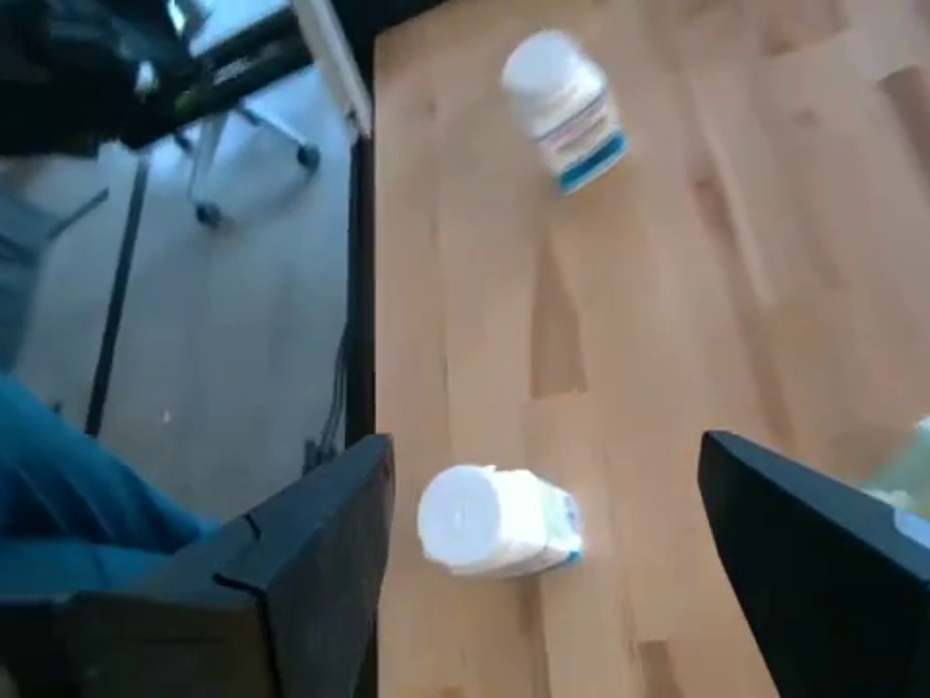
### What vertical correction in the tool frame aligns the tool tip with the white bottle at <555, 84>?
Up: 70 mm

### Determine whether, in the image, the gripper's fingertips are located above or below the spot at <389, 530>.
Above

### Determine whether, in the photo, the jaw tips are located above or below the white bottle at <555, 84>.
Below

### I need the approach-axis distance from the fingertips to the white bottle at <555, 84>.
246 mm

